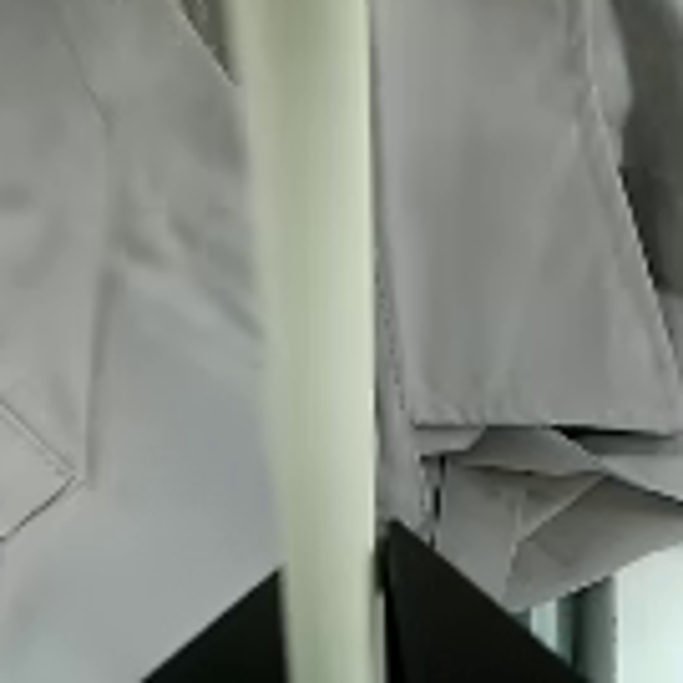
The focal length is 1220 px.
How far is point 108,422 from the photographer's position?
0.835 feet

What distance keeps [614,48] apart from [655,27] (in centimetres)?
1.1

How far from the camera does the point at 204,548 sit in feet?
0.816

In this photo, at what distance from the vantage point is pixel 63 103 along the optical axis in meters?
0.259

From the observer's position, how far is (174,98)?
0.258 m

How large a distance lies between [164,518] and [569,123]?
0.137 metres

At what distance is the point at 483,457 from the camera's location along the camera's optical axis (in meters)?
0.290

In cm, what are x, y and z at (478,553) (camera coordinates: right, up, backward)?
(3.3, -5.1, -28.8)

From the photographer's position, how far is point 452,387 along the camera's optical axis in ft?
0.931

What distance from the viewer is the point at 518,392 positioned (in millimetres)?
286

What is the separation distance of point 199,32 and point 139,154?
32 mm

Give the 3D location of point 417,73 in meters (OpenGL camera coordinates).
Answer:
(0.018, 0.063, -0.290)

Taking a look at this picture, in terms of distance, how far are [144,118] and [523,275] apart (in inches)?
3.77

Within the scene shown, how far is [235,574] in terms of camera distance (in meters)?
0.247

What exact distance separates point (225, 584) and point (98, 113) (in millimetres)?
103

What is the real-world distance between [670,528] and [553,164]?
9.4 centimetres

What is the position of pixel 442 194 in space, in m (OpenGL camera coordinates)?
(0.024, 0.035, -0.291)

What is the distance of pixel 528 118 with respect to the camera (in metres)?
0.297
